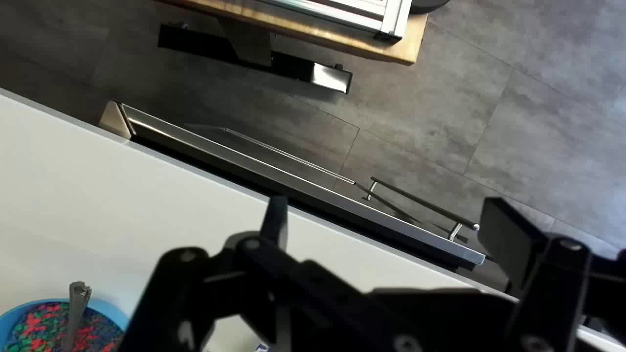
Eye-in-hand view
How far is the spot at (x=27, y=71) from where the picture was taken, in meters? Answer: approx. 1.212 meters
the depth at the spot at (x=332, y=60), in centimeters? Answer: approx. 127.0 centimeters
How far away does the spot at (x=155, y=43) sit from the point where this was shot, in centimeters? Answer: approx. 124.0 centimeters
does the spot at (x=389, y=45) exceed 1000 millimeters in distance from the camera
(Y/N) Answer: N
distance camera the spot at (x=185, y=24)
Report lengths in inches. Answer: approx. 48.7 inches
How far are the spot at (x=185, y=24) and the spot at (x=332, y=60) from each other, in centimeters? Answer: approx. 52.2 centimeters
